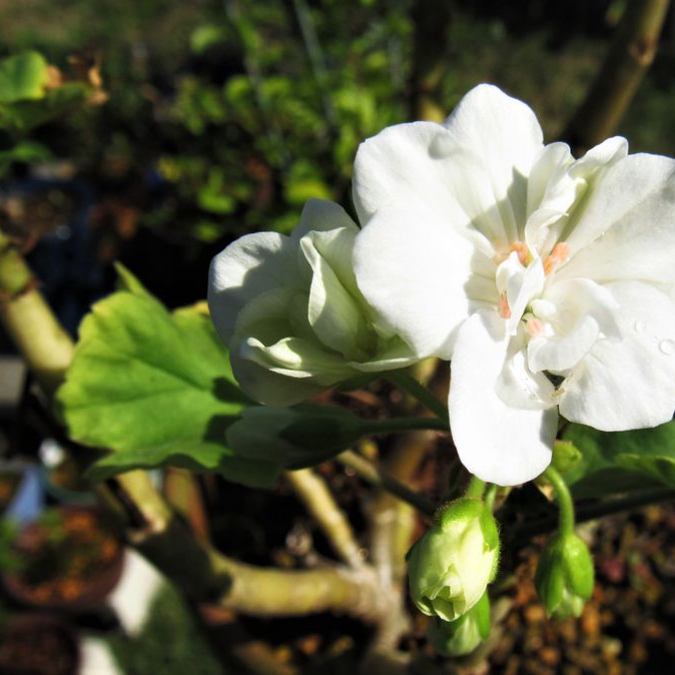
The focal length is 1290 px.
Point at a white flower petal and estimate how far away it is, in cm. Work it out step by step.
Position in the image: (490, 416)
Opposite edges: (466, 320), (517, 484)
Span in the image = sqrt((517 - 466)^2 + (484 - 320)^2) = 172 px
Physical span ≈ 1.9 cm
Depth = focal length * physical span / span in the image = 1290 * 1.9 / 172 = 14.2 cm
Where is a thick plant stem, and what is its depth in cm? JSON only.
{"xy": [140, 489], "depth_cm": 21.0}
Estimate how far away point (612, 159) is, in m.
0.151
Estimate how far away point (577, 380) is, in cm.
14.8
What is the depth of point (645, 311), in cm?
14.6
